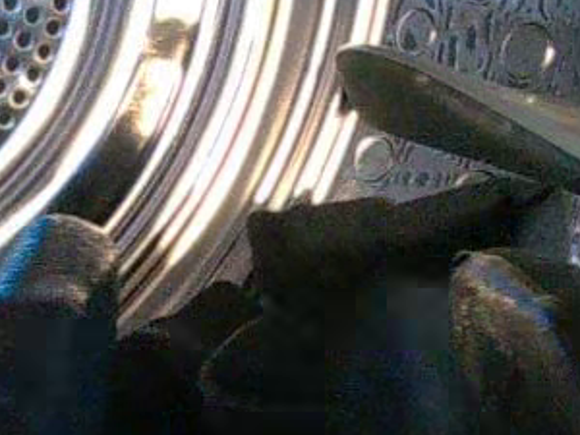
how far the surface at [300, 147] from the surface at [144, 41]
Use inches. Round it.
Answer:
4 inches
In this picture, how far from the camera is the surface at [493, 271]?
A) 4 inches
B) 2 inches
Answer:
A
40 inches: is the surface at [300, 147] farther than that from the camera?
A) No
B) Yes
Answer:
A
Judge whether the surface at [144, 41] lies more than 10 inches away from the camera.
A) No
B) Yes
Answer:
B
